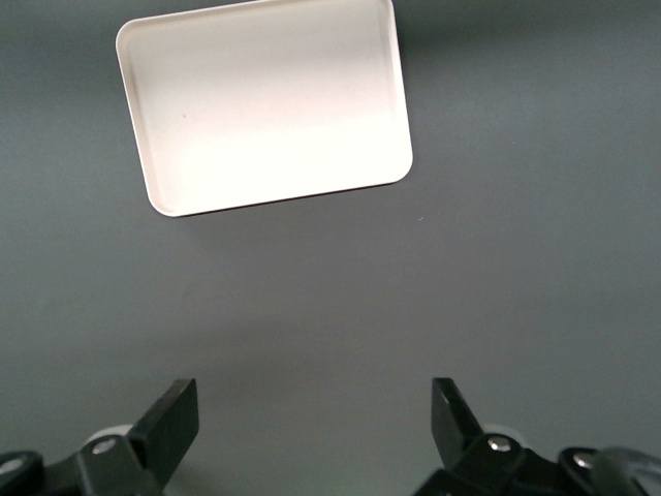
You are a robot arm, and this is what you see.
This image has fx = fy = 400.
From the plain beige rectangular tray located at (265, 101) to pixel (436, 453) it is 59.9 cm.
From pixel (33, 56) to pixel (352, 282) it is 53.2 cm.
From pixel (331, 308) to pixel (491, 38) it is 44.4 cm.
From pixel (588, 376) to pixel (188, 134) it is 70.9 cm.
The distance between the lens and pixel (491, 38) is 54.7 cm.
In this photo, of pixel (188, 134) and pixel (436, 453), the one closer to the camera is pixel (188, 134).
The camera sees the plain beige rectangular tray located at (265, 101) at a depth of 54.7 cm.
